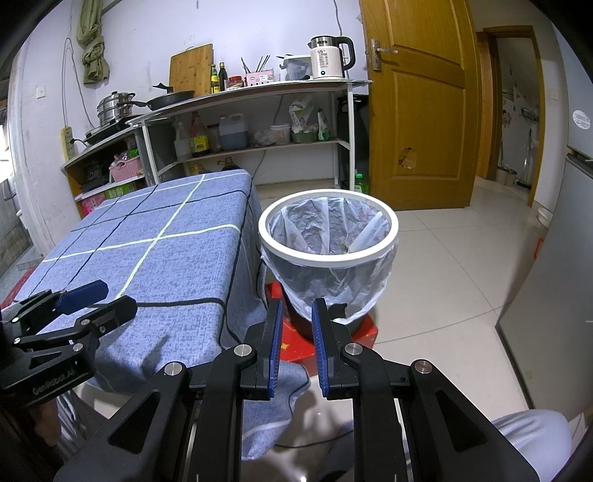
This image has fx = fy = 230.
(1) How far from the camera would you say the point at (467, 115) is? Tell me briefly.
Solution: About 900 millimeters from the camera.
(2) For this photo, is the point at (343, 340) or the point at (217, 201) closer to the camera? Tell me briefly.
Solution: The point at (343, 340) is the nearer one.
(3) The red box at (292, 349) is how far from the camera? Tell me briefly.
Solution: Around 471 millimeters.
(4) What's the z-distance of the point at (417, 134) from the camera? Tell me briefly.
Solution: Roughly 990 millimeters from the viewpoint.
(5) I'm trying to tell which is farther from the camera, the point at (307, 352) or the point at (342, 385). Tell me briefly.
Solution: The point at (307, 352) is farther.
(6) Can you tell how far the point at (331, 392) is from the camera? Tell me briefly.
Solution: 63 millimeters or so.
